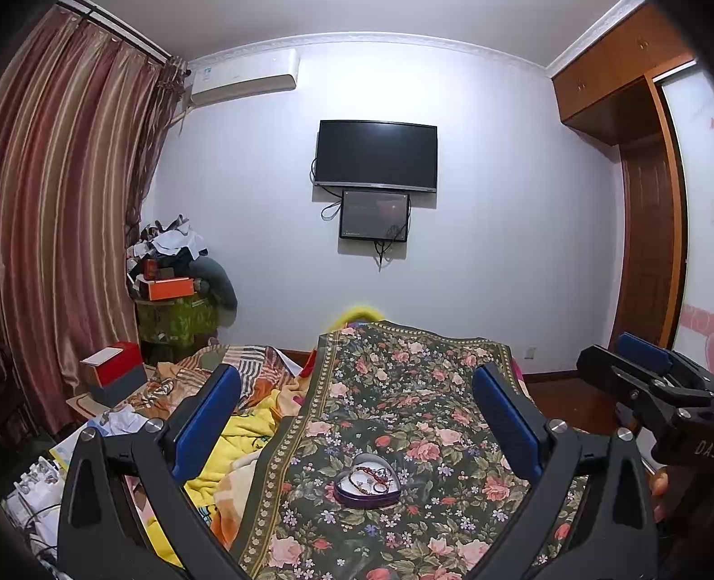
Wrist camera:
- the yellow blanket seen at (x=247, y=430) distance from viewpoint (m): 0.51
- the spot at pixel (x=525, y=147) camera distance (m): 1.46
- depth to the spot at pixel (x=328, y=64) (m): 1.43
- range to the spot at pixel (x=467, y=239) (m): 1.59
